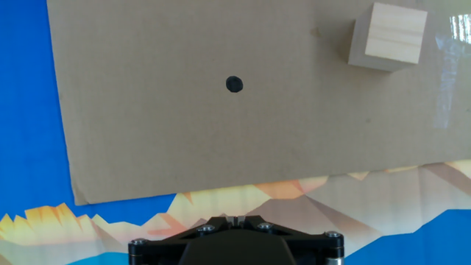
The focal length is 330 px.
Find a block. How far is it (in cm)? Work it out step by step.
Pixel: (390, 26)
Endpoints: (354, 31), (420, 43)
Size in the image = √((420 - 354)² + (43 - 31)²) = 67 px
Actual size ≈ 7.7 cm
Distance = focal length · actual size / size in the image = 330 · 7.7 / 67 = 37.9 cm
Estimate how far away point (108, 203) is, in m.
0.445
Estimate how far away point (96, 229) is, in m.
0.447
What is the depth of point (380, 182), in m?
0.442
